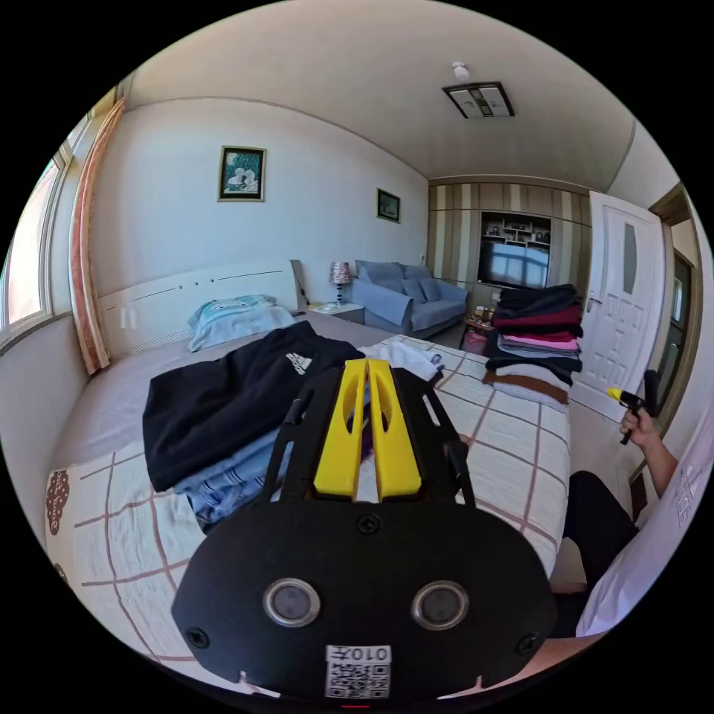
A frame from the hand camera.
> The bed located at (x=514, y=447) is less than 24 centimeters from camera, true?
no
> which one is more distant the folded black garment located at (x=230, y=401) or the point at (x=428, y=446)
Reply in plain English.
The farther one is the folded black garment located at (x=230, y=401).
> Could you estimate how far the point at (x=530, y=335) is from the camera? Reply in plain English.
Depth: 65.1 centimeters.
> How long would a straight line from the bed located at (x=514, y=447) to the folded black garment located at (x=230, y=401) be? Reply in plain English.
Roughly 76.9 centimeters.
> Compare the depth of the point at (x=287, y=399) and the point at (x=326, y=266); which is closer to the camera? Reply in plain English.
The point at (x=287, y=399).
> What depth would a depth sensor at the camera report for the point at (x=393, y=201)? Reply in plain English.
That's 302.0 centimeters.
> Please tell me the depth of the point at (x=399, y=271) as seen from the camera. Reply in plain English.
The point at (x=399, y=271) sits about 331.5 centimeters away.
